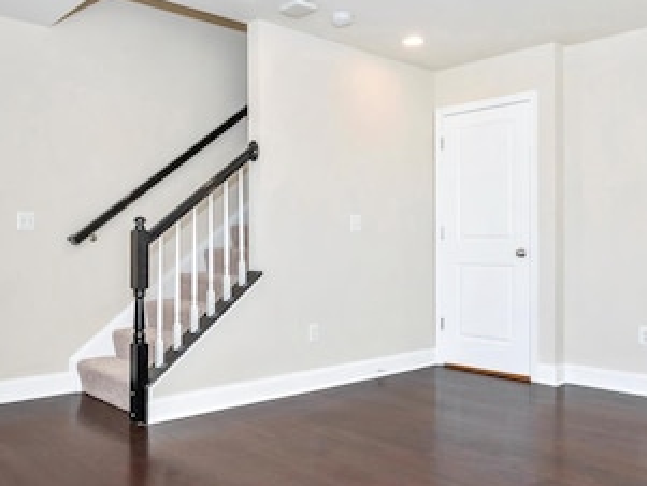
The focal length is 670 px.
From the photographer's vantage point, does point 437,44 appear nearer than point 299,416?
No

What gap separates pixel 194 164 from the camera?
495cm

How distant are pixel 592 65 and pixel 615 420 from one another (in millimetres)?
2441

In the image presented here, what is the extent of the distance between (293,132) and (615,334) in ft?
8.57

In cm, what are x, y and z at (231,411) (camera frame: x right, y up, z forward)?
(-56, -100, 398)

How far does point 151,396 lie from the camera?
371cm

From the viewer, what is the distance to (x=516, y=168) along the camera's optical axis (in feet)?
16.5

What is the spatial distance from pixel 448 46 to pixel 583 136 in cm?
116

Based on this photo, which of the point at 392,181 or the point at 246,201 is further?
the point at 392,181

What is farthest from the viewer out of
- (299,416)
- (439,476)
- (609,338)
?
(609,338)

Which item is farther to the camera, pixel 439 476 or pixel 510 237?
pixel 510 237

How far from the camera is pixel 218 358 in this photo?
4048 mm

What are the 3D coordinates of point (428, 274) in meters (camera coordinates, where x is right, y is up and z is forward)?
(0.85, -0.25, 5.49)

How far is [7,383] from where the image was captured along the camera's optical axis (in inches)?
162

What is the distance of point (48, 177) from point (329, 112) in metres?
1.96

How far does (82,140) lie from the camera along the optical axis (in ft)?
14.5

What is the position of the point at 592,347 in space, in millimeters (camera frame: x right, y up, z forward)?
(1883, -732, 4817)

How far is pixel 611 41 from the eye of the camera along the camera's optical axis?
470cm

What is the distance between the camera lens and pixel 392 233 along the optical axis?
204 inches

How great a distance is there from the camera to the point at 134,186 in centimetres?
465

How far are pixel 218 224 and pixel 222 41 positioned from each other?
4.85ft

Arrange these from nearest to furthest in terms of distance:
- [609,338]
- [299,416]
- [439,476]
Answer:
1. [439,476]
2. [299,416]
3. [609,338]

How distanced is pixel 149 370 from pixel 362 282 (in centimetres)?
180
